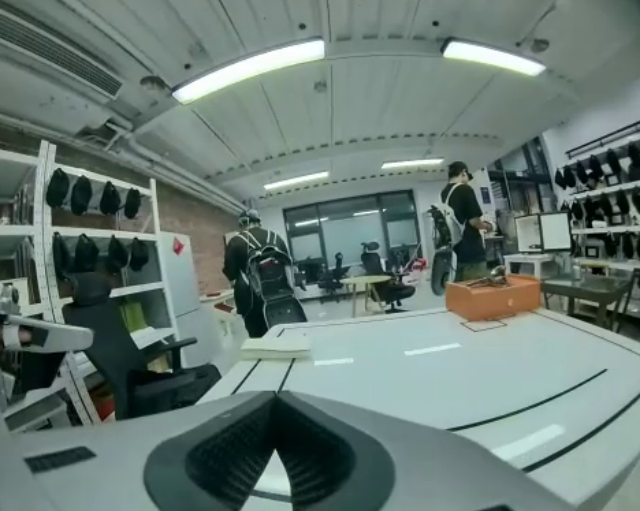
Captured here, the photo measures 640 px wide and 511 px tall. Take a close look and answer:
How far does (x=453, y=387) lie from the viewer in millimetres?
238

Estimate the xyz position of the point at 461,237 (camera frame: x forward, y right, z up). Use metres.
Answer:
(1.738, 1.262, 0.195)

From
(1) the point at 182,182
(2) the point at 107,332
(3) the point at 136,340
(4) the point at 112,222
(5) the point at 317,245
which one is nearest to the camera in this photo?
(2) the point at 107,332

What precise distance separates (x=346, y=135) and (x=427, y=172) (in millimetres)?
2826

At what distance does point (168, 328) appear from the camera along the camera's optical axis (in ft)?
4.67

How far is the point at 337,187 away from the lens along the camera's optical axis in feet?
16.09

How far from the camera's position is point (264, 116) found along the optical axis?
240.0 cm

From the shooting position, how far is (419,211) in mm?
4957

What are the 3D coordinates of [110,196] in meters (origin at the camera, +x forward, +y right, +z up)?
(0.981, -1.403, 0.486)

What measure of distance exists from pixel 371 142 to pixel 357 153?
0.30m

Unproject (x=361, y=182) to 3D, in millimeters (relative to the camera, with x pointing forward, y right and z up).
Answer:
(4936, 1008, 1739)

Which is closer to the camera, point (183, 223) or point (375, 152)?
point (183, 223)

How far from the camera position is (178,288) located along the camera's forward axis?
1714 mm

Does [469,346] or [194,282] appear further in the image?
[194,282]

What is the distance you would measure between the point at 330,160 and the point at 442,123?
206.1cm

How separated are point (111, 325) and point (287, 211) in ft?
14.49

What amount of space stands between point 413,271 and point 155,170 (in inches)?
210.54

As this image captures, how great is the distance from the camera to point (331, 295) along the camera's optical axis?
498.1cm

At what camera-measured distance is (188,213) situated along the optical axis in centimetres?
302.5

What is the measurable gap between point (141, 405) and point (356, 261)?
467.2cm

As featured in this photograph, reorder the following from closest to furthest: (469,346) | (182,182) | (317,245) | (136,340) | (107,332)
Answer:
(469,346) → (107,332) → (136,340) → (182,182) → (317,245)

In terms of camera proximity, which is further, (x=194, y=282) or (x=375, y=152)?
(x=375, y=152)

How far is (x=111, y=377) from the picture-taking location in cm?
47.9
